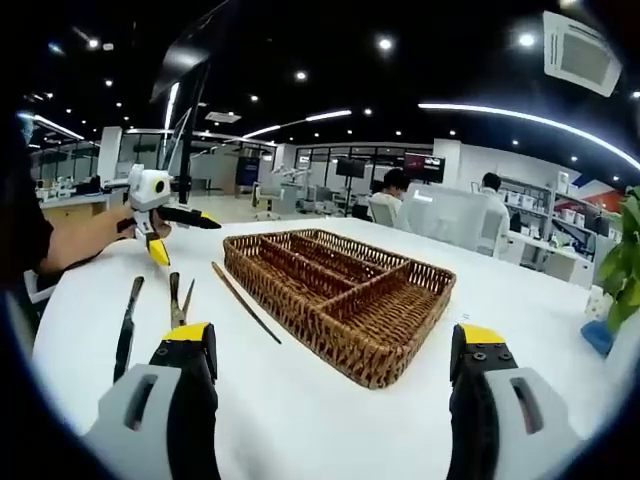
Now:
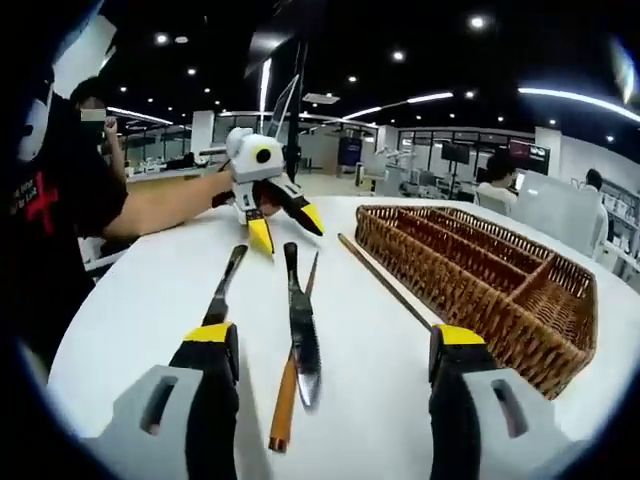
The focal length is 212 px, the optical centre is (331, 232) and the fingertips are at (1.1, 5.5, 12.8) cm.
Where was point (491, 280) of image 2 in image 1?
[329, 292]
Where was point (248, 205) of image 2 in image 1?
[147, 229]
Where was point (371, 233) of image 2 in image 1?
[233, 261]
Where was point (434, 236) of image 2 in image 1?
[286, 259]
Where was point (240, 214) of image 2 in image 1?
[142, 237]
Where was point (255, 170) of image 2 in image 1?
[153, 199]
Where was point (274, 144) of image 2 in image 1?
[167, 177]
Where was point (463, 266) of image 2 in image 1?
[307, 282]
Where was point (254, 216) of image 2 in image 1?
[153, 237]
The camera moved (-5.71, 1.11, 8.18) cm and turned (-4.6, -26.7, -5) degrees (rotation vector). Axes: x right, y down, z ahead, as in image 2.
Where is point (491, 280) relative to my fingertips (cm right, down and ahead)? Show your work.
In image 1: (329, 292)
Lens distortion: too large to triangulate
Depth by eye ≈ 18.5 cm
Right of the camera ≈ 18.1 cm
Down from the camera ≈ 5.4 cm
From the fingertips = (right, down, depth) - fingertips = (18.1, 5.4, 18.5) - (1.1, 5.5, 12.8) = (17.0, -0.1, 5.7) cm
Between the fingers? no
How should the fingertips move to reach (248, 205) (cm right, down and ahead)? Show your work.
In image 1: (147, 229)
Lens distortion: too large to triangulate
Depth by eye ≈ 28.3 cm
Right of the camera ≈ -11.8 cm
Down from the camera ≈ -3.9 cm
From the fingertips = (right, down, depth) - fingertips = (-11.8, -3.9, 28.3) - (1.1, 5.5, 12.8) = (-12.9, -9.4, 15.5) cm
Between the fingers? no
